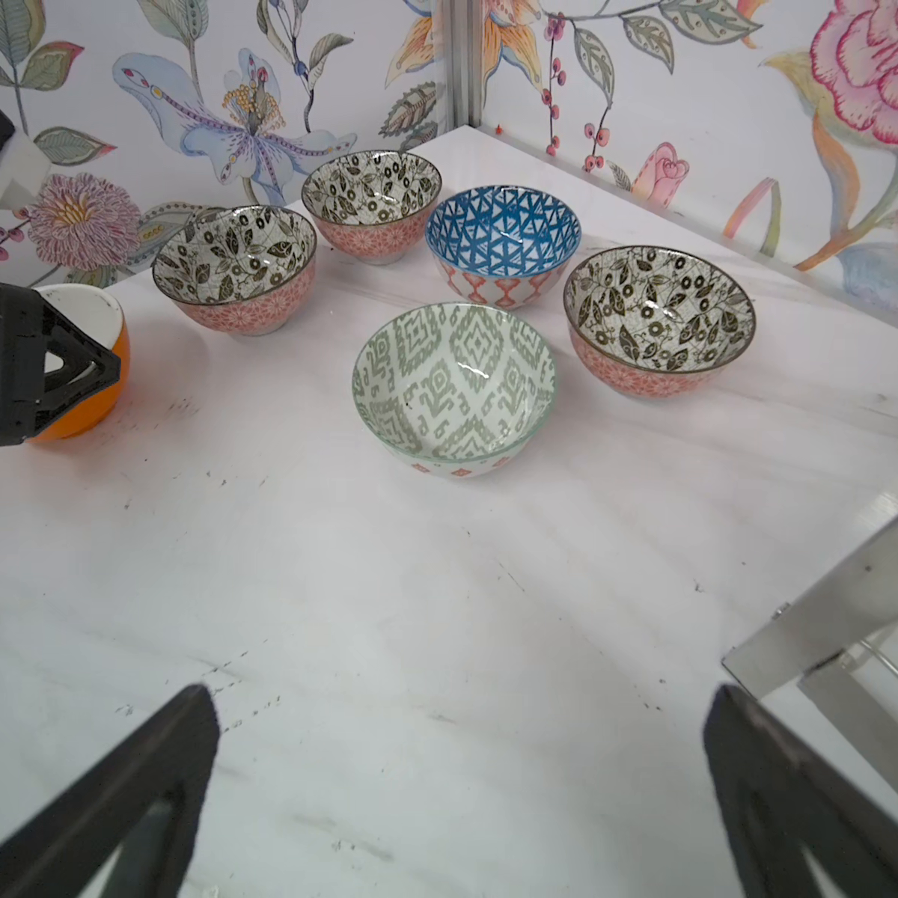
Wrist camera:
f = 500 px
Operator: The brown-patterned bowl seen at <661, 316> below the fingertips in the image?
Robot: no
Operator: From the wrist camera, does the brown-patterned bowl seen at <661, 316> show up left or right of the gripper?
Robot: right
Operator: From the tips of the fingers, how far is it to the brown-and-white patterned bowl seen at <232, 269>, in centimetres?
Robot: 40.8
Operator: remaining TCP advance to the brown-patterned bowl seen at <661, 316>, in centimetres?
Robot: 29.9
